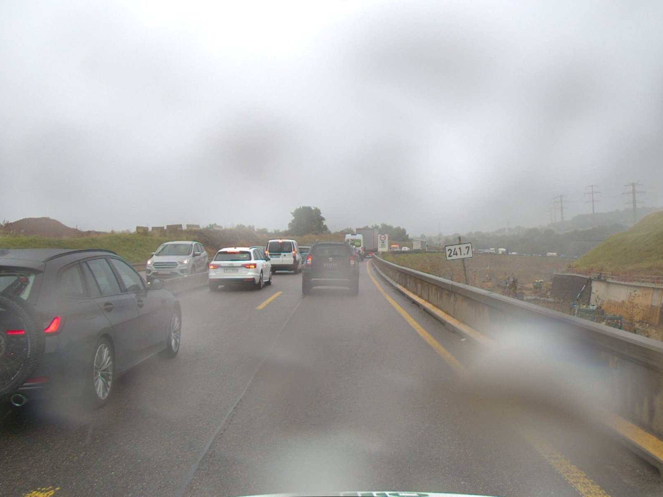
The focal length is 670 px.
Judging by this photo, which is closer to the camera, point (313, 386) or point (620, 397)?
point (620, 397)

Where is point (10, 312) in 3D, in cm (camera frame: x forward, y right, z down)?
(469, -224, 42)

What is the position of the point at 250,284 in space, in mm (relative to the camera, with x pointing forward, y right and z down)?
(22064, -2681, 1139)

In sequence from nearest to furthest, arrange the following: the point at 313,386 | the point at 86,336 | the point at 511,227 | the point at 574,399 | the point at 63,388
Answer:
the point at 63,388, the point at 86,336, the point at 574,399, the point at 313,386, the point at 511,227

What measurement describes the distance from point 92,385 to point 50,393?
44cm

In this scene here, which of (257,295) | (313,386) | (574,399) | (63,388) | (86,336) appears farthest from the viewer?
(257,295)

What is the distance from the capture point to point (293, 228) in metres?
20.4

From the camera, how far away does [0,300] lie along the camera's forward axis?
480 centimetres

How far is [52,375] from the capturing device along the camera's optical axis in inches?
199

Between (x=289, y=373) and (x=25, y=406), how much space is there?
3451mm

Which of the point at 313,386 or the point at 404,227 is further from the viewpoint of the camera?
the point at 404,227

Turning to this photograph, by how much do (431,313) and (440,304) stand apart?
0.30 metres

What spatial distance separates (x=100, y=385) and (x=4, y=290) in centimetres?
99

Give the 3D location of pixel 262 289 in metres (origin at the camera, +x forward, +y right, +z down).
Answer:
(22.11, -2.26, 1.29)

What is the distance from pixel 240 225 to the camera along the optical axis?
22.1 m

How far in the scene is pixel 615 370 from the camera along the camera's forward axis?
5.19m

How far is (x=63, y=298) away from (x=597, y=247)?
11261mm

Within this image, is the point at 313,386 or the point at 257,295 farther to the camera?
the point at 257,295

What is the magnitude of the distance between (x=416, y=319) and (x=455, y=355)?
5.10m

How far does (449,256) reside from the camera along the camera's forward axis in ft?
46.6

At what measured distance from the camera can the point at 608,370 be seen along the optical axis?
5.25 m

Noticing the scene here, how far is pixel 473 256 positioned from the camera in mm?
14180

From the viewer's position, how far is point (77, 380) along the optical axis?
5.21 m
